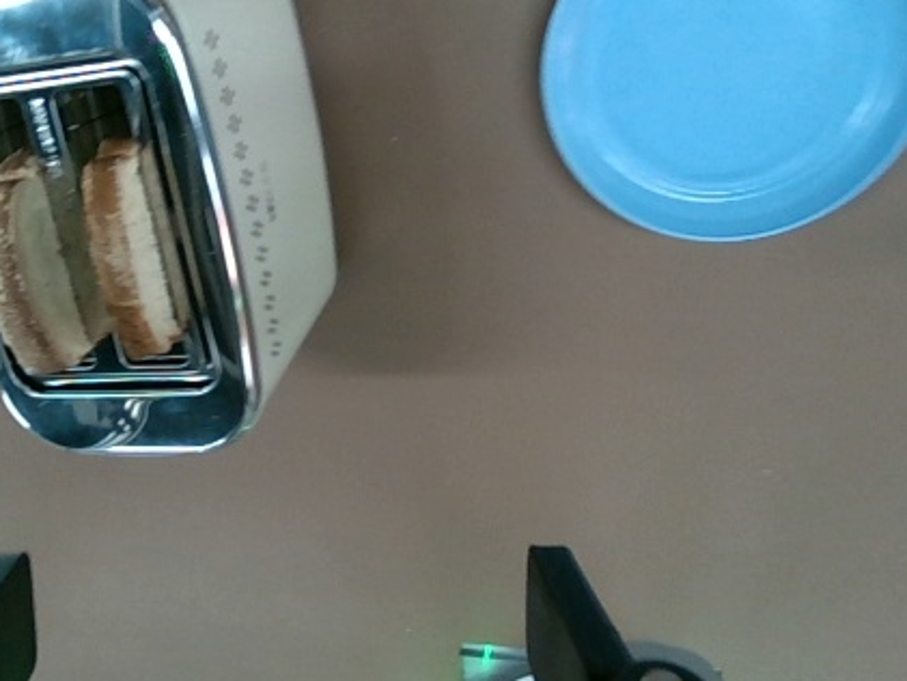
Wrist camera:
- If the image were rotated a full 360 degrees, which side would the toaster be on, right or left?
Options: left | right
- left
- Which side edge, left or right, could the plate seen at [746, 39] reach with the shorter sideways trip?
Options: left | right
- right
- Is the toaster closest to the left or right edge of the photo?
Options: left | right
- left
